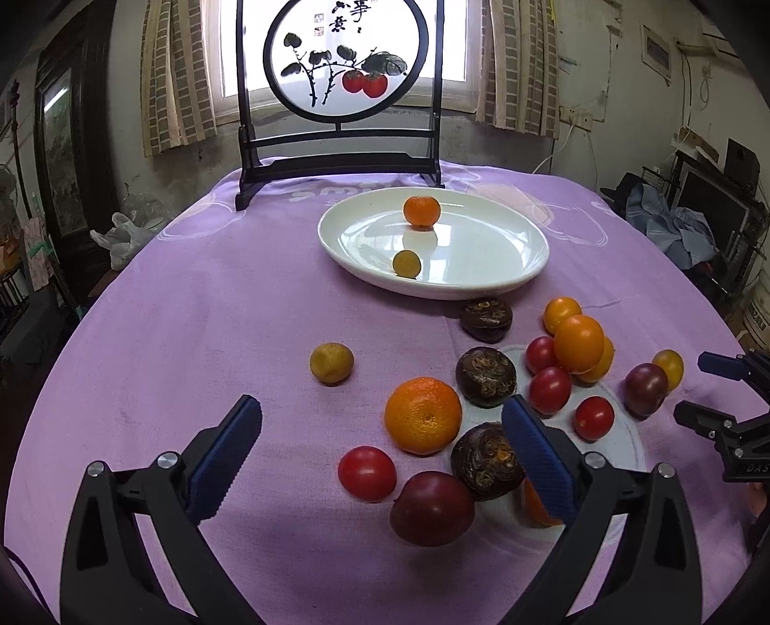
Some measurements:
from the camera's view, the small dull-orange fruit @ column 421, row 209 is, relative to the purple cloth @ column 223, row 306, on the right.
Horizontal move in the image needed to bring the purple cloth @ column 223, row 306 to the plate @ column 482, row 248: right.
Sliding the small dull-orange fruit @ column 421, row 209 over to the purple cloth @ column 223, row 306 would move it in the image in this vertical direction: down.
